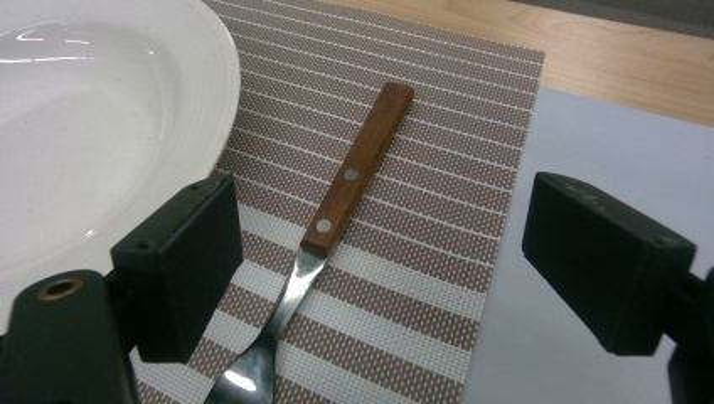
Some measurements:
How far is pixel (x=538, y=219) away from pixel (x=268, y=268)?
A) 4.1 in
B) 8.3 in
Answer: A)
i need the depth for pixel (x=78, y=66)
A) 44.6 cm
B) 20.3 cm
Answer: B)
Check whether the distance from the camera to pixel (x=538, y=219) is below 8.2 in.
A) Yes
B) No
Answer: A)
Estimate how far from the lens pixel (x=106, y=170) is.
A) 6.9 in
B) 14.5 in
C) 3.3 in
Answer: A)
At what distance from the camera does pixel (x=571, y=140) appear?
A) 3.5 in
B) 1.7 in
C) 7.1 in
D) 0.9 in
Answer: C)
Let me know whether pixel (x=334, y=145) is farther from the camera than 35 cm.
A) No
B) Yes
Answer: A)
